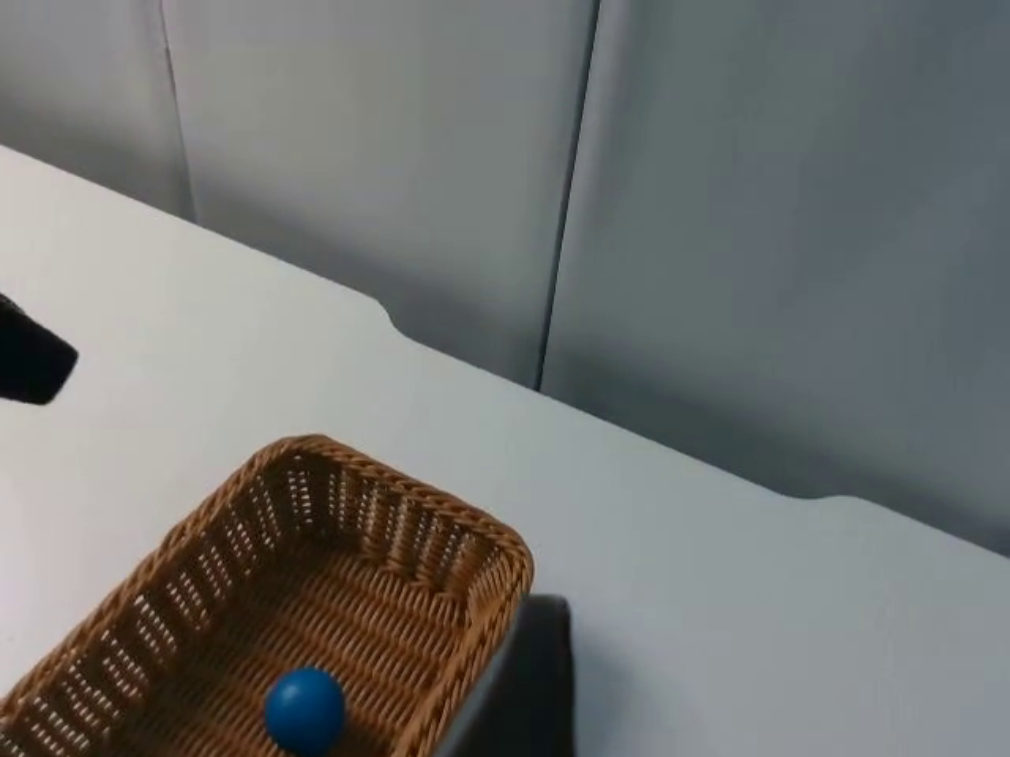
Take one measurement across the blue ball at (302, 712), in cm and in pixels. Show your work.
Physical size ≈ 4.2 cm
Endpoints: (265, 712), (344, 712)
Apparent size = 344 − 265 = 79 px
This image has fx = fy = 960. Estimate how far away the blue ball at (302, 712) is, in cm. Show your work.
Distance from the camera = focal length × physical size ÷ apparent size = 960 × 4.2 ÷ 79 = 51.0 cm
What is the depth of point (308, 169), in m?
0.857
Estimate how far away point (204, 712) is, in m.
0.549
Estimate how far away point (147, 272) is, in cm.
84.9
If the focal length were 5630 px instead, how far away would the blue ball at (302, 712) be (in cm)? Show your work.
Distance from the camera = focal length × physical size ÷ apparent size = 5630 × 4.2 ÷ 79 = 299.3 cm
